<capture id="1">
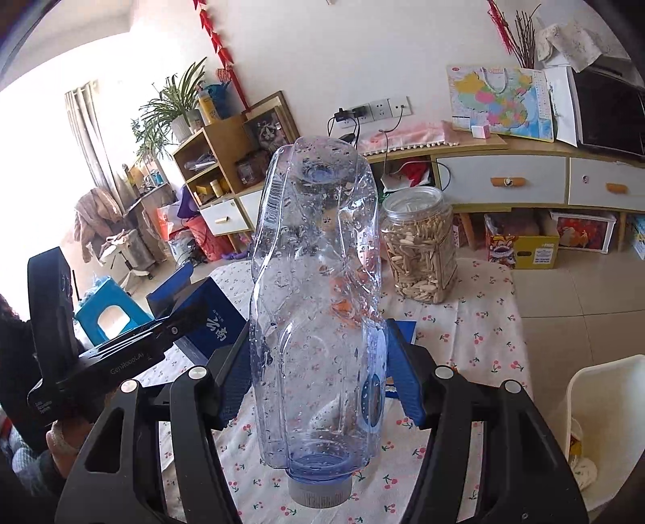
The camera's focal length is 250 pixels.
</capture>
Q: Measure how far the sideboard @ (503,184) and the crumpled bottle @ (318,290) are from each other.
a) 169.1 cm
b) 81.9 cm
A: b
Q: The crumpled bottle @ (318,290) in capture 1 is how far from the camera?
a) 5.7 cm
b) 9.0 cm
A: b
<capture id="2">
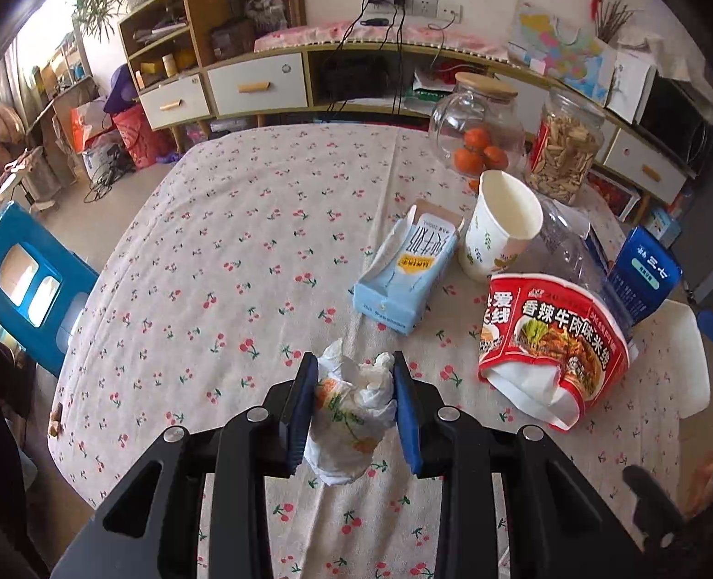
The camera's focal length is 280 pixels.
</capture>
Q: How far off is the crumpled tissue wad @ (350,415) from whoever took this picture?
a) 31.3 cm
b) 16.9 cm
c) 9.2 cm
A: c
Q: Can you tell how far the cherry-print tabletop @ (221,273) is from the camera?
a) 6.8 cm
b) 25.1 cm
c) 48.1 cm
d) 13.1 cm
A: b
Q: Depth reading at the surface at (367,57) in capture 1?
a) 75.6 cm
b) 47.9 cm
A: a
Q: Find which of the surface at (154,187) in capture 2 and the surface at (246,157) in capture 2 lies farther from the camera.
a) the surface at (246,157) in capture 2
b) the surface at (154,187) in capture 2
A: b
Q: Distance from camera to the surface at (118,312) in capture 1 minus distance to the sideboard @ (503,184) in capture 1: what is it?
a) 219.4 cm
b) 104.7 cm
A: b
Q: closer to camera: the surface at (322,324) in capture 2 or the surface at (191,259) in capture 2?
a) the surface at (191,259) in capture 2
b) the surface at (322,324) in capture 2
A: b
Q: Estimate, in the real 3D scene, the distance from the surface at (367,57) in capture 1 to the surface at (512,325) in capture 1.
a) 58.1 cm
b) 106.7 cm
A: b
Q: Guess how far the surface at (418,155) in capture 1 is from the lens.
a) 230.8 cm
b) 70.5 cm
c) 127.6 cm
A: b
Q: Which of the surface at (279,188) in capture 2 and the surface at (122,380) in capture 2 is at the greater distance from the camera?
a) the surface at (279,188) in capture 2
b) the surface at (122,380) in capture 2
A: a
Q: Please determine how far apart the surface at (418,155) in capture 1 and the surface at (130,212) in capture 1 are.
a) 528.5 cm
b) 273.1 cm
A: b
